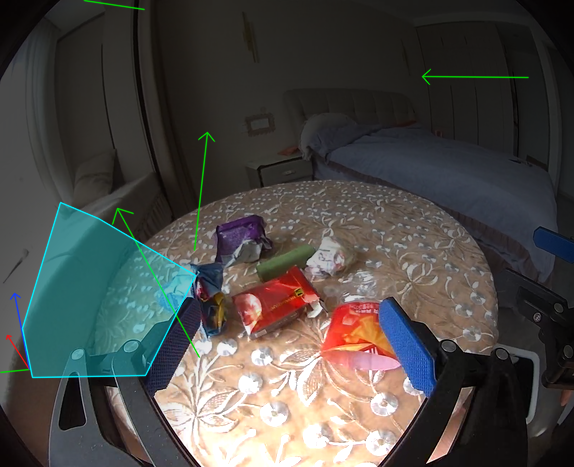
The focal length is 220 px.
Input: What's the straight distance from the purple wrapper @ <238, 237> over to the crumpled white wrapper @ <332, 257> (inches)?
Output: 6.1 inches.
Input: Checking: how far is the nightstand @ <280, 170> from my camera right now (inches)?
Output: 65.9 inches.
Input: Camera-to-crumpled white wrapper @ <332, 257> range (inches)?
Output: 11.3 inches.
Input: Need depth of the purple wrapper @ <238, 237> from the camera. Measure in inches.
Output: 13.9 inches.
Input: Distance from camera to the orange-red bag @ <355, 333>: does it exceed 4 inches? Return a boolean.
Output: True
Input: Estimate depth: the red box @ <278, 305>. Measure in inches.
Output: 9.0 inches.
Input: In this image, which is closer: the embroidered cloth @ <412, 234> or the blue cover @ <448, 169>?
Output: The embroidered cloth.
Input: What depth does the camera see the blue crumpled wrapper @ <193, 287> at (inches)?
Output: 8.2 inches.
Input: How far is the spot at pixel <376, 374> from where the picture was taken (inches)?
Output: 6.6 inches.
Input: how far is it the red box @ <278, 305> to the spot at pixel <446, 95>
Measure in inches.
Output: 151.5 inches.
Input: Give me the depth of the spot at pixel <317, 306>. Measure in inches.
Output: 9.2 inches.
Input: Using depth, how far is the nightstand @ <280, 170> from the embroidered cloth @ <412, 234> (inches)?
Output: 57.1 inches.
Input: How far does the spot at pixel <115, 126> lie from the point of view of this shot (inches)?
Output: 39.7 inches.
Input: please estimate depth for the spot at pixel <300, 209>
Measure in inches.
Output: 20.6 inches.
